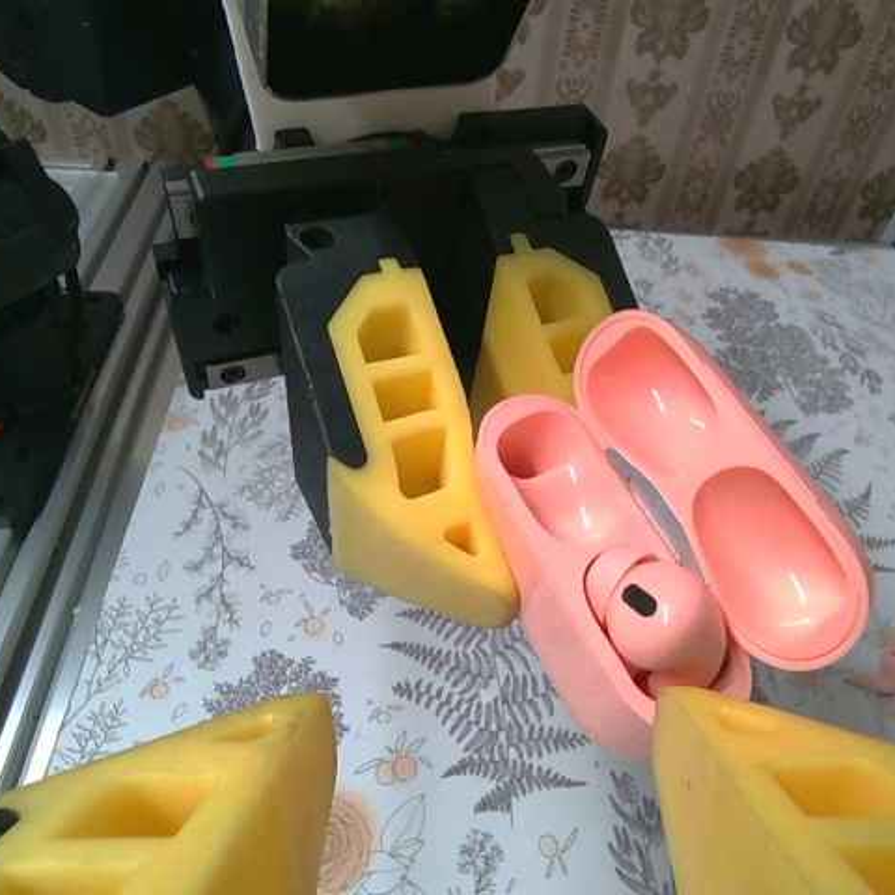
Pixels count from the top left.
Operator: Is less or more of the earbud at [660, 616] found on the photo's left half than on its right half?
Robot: less
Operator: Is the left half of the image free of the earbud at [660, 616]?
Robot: yes
